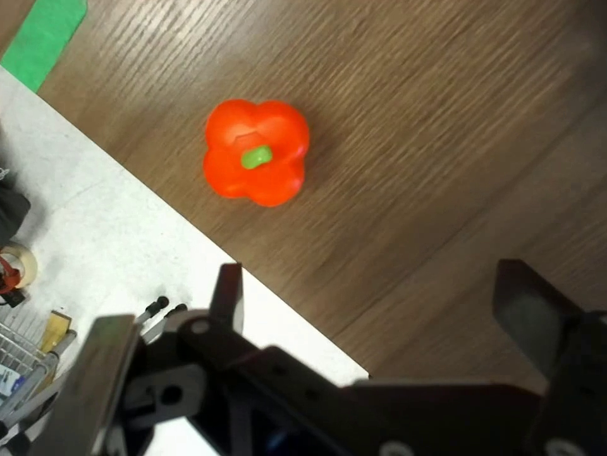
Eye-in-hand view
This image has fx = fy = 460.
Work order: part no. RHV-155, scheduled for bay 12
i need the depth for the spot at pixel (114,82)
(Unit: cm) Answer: 25.0 cm
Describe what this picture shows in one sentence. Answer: A toy-like orange-red pepper with a green stem sits on a brown wood-grain surface, with an open black gripper in the foreground and a pale floor with some clutter at the left.
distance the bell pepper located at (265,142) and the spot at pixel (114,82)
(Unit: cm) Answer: 10.5 cm
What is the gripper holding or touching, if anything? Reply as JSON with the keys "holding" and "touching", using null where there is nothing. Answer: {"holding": null, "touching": null}
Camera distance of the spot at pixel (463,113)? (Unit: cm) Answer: 23.8 cm
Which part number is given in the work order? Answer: RHV-155
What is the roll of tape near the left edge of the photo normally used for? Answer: Sticking or sealing things
